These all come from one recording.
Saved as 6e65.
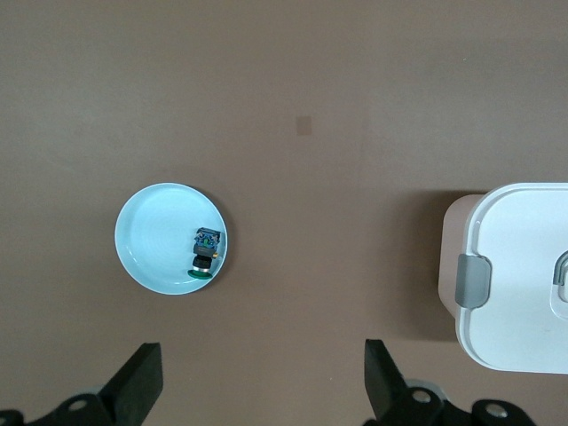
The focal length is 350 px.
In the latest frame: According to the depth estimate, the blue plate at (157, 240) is 573 millimeters from the camera.
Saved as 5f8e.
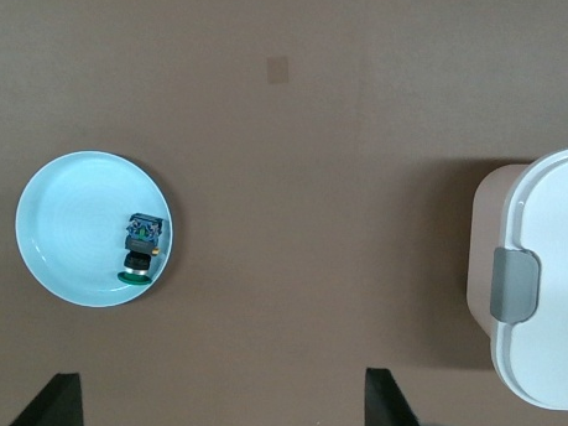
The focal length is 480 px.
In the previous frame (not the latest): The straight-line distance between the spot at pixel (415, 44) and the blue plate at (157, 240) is 513 millimeters.
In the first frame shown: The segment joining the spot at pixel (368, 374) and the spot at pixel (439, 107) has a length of 498 millimeters.
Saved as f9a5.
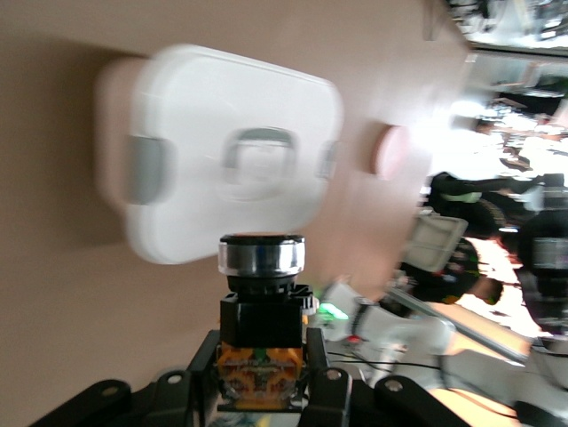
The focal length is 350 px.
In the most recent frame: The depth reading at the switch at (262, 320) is 136 millimeters.
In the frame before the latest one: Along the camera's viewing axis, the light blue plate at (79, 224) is 560 millimeters out.
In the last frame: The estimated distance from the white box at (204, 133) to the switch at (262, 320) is 266 millimeters.
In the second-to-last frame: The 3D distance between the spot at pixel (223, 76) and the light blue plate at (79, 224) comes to 245 millimeters.
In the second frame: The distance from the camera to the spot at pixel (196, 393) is 599 millimeters.
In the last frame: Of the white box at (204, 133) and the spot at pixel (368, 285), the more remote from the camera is the spot at pixel (368, 285).
